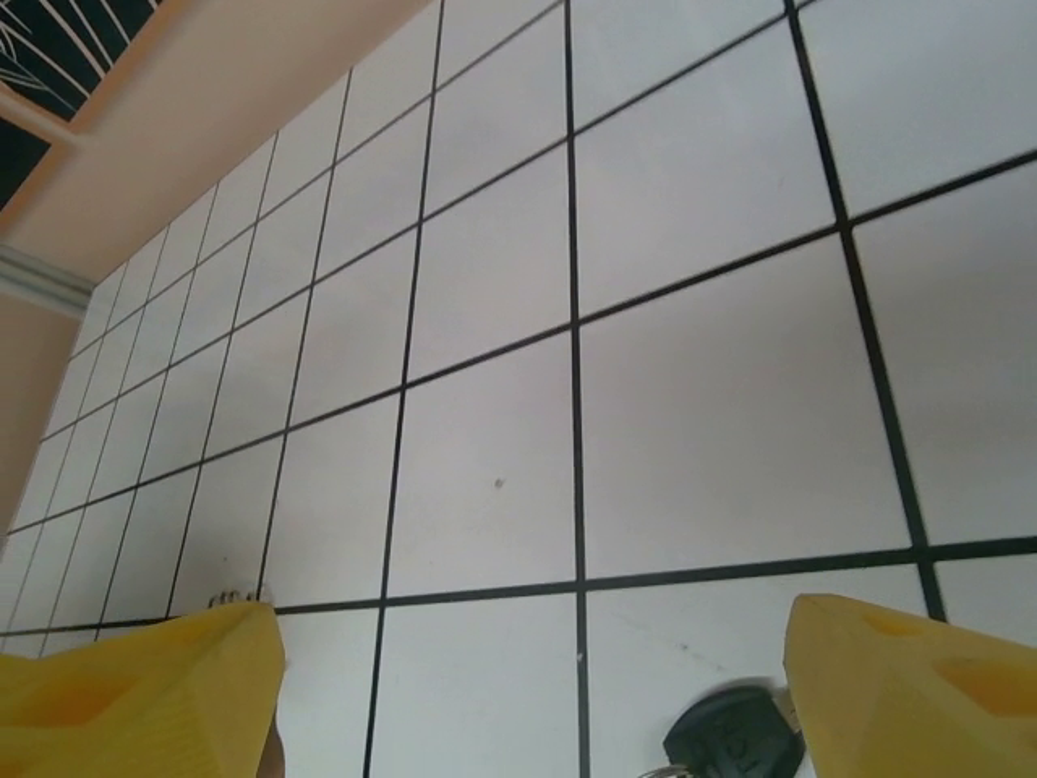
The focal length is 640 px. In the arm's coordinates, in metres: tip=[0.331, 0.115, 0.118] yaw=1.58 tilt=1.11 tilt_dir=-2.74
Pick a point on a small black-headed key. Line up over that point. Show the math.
Small black-headed key: at (739, 733)
Spot straight below the gripper: (784, 680)
Error right in the image ≈ -0.013 m
Error up in the image ≈ -0.012 m
Image right, in the arm's axes = (cos(yaw), sin(yaw)) = (cos(1.58), sin(1.58)) = (-0.009, 1.000)
Image up, in the arm's axes = (-sin(yaw), cos(yaw)) = (-1.000, -0.009)
Move = error right * image right + error up * image up = -0.013 * (-0.009, 1.000) + (-0.012) * (-1.000, -0.009) = (0.012, -0.013) m
Target = tip + move = (0.331, 0.115) + (0.012, -0.013) = (0.343, 0.102) m
Length of the move = sqrt(0.012^2 + (-0.013)^2) = 0.018 m
Lined up to begin with (within 0.02 m)? 0.018 < 0.02, so yes
